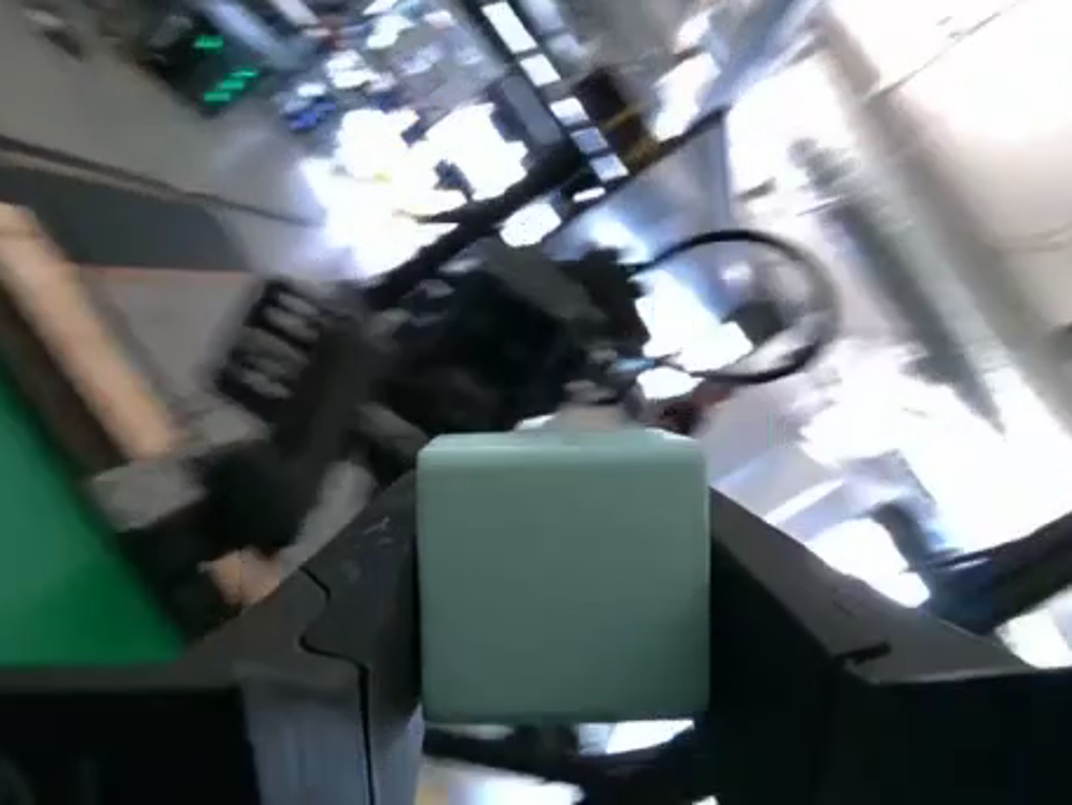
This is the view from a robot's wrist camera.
Input: Hey, how wide's the pale mint green block @ 564,512? Reply in plain English.
Output: 3.1 cm or so.
